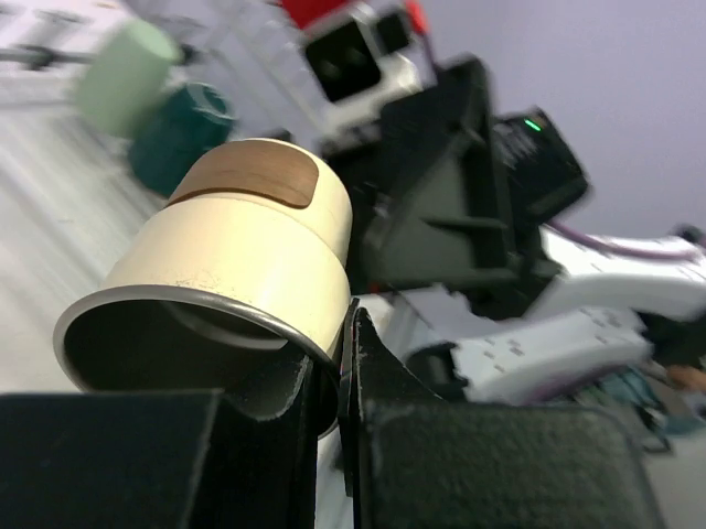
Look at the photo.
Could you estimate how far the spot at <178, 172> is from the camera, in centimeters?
Its depth is about 44.1 cm.
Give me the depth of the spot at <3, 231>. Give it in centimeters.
Maybe 36.9 cm.
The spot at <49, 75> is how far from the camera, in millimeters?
The depth is 501 mm.
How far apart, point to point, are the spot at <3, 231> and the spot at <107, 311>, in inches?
Roughly 13.4 in in a straight line.
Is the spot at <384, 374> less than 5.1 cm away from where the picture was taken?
no
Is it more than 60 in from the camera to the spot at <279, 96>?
no
